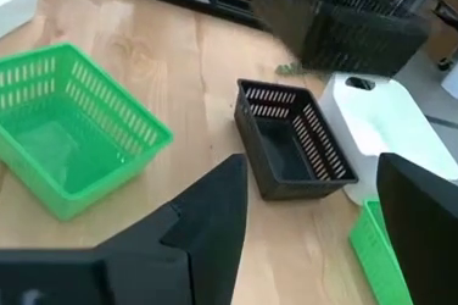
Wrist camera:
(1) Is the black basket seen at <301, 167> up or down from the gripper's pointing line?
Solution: Down.
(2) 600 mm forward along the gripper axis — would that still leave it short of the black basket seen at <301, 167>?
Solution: No.
